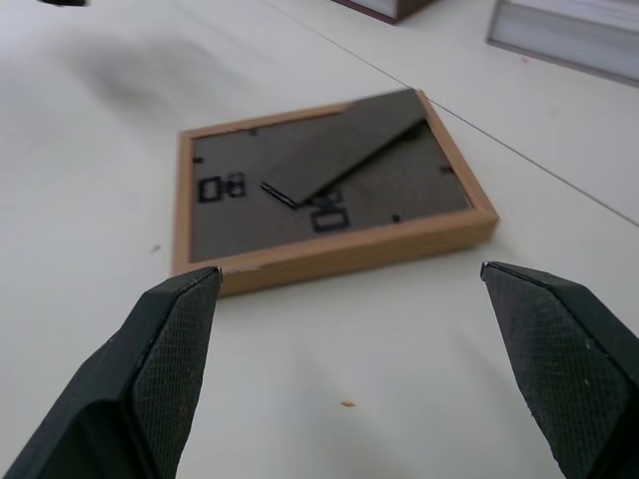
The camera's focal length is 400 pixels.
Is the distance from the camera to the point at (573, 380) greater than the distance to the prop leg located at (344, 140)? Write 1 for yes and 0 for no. 0
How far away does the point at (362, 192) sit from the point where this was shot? ~20.7 cm.
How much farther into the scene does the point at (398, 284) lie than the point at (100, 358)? ~13.8 cm.
